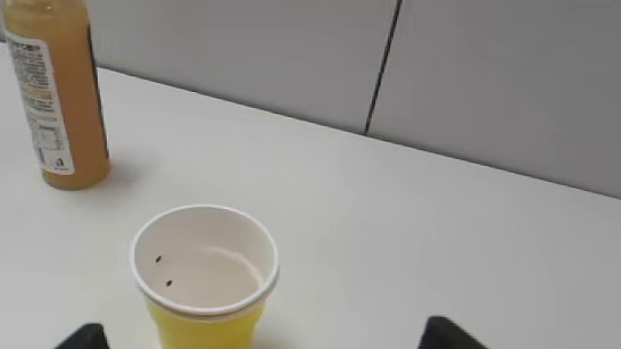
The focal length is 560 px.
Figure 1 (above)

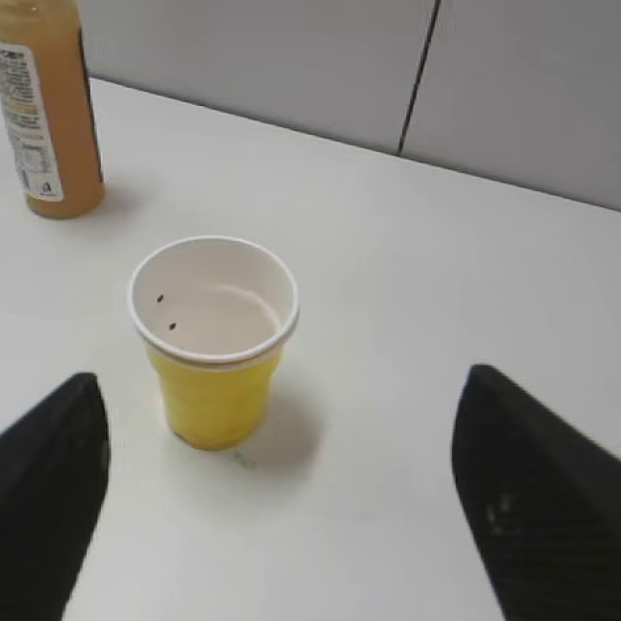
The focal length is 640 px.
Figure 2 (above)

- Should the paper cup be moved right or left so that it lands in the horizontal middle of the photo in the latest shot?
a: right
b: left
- a: right
